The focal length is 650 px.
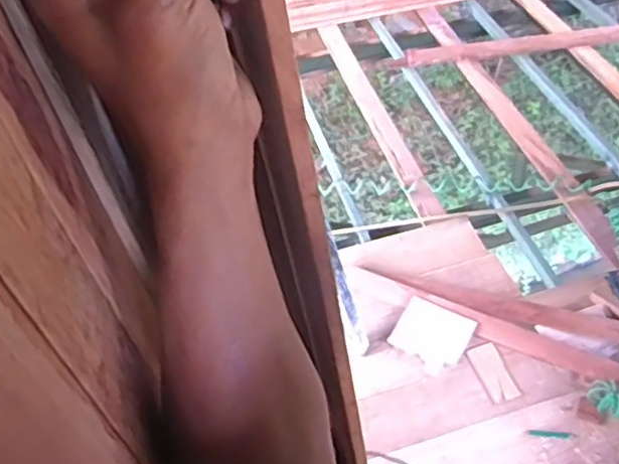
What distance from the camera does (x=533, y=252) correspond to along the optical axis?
2.005 metres

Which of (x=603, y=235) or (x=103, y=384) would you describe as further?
(x=603, y=235)

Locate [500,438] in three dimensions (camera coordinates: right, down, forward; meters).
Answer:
(0.475, 0.512, 1.562)

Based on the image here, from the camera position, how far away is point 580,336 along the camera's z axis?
1698mm

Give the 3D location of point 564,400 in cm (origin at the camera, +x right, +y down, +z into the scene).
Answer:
(64.9, 42.8, 159.0)

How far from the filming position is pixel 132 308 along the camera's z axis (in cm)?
36.2

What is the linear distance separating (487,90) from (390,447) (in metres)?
1.722

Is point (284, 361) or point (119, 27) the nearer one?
point (119, 27)

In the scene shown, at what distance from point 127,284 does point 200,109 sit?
137 mm

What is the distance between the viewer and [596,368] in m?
1.634

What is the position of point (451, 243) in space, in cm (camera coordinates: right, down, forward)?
(46.4, 3.6, 208.3)

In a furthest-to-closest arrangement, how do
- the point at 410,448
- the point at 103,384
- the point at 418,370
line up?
the point at 418,370 → the point at 410,448 → the point at 103,384

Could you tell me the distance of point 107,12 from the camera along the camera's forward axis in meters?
0.250

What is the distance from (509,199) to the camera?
2222mm

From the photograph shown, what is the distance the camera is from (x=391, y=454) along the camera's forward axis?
1593mm

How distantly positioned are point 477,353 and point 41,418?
1660mm

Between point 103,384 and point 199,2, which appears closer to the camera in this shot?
point 199,2

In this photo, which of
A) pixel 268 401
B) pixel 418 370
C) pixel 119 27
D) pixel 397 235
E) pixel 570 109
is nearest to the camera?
pixel 119 27

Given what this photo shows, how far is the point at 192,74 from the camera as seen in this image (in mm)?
260

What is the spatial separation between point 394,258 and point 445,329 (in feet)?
1.050

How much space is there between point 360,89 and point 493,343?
146.4cm

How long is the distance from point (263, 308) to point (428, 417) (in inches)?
56.40

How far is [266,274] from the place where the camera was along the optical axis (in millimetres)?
319
